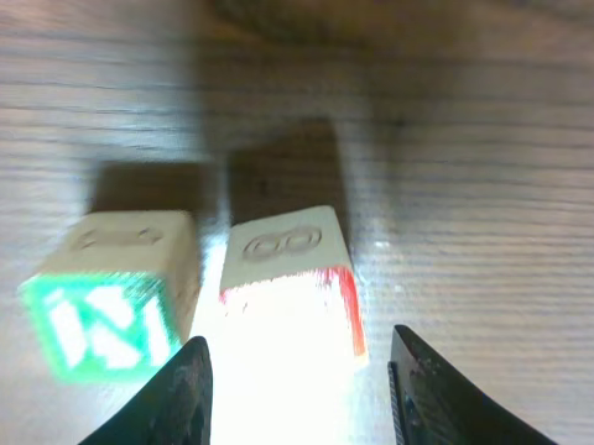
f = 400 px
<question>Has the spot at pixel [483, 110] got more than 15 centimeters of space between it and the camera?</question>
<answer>no</answer>
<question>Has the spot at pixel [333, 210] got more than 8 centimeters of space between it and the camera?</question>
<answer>yes</answer>
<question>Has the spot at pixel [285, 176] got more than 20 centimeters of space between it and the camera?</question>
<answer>no</answer>
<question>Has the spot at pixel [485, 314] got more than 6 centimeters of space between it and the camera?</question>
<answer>yes</answer>
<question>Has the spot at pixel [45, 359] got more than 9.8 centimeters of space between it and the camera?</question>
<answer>yes</answer>
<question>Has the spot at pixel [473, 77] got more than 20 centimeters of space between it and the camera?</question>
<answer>no</answer>
